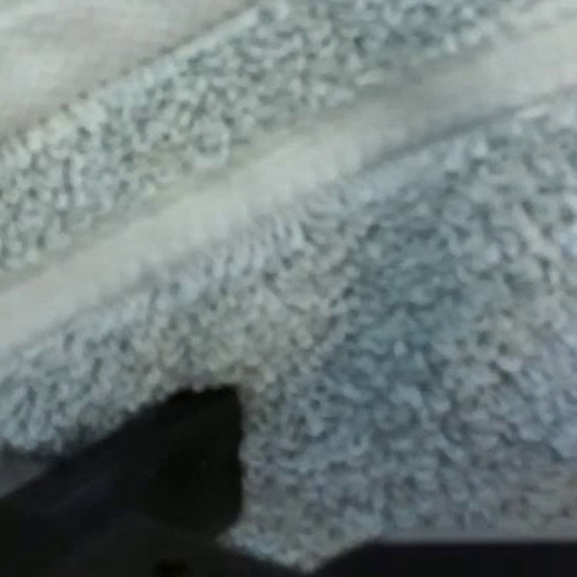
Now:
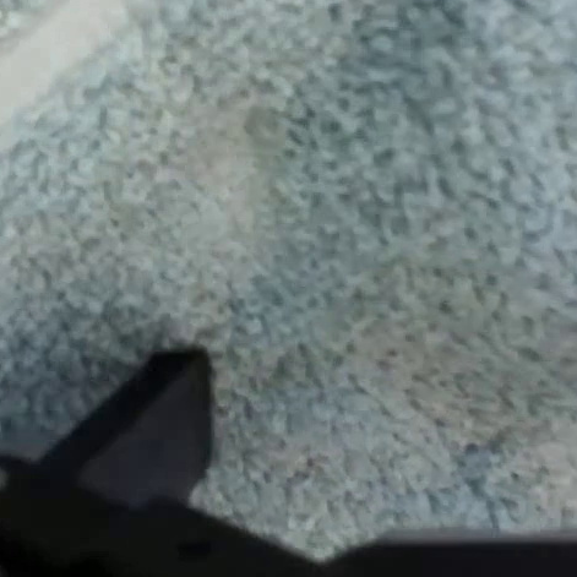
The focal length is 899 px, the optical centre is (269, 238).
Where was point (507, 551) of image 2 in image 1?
on the gripper
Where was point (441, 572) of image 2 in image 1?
on the gripper
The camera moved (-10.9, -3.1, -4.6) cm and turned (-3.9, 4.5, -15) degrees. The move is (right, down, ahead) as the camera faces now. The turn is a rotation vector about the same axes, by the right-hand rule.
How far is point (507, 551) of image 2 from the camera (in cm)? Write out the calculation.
In image 1: it moves with the camera, so can't triangulate
Depth ~ 8.7 cm
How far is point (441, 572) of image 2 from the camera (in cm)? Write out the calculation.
In image 1: it moves with the camera, so can't triangulate
Depth ~ 8.4 cm
